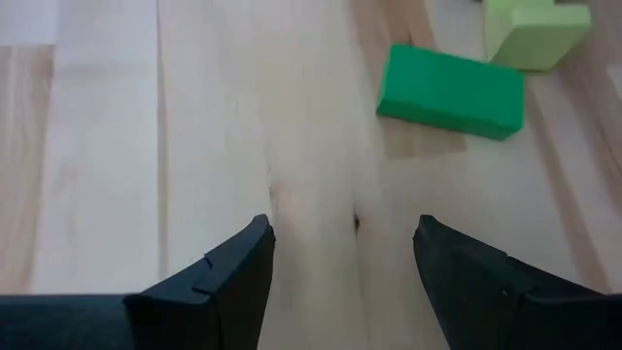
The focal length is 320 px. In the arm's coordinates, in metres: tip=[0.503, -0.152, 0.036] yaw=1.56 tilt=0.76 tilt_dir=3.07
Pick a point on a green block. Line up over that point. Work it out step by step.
Green block: pixel (445, 91)
Where the gripper would land: (337, 242)
Offset right in the picture ~ 0.046 m
Offset up in the picture ~ 0.062 m
Picture right, in the arm's axes = (cos(yaw), sin(yaw)) = (cos(1.56), sin(1.56)) = (0.011, 1.000)
Picture up, in the arm's axes = (-sin(yaw), cos(yaw)) = (-1.000, 0.011)
Move = offset right * picture right + offset up * picture up = 0.046 * (0.011, 1.000) + 0.062 * (-1.000, 0.011) = (-0.061, 0.047) m
Target = tip + move = (0.503, -0.152) + (-0.061, 0.047) = (0.442, -0.105) m
Distance to move = sqrt((-0.061)**2 + 0.047**2) = 0.077 m
Lined up already (within 0.02 m)? 0.077 >= 0.02, so no
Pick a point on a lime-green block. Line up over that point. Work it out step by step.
Lime-green block: pixel (535, 32)
Where the gripper would land: (337, 242)
Offset right in the picture ~ 0.086 m
Offset up in the picture ~ 0.088 m
Picture right, in the arm's axes = (cos(yaw), sin(yaw)) = (cos(1.56), sin(1.56)) = (0.011, 1.000)
Picture up, in the arm's axes = (-sin(yaw), cos(yaw)) = (-1.000, 0.011)
Move = offset right * picture right + offset up * picture up = 0.086 * (0.011, 1.000) + 0.088 * (-1.000, 0.011) = (-0.087, 0.087) m
Target = tip + move = (0.503, -0.152) + (-0.087, 0.087) = (0.416, -0.065) m
Distance to move = sqrt((-0.087)**2 + 0.087**2) = 0.123 m
Lined up already (within 0.02 m)? 0.123 >= 0.02, so no
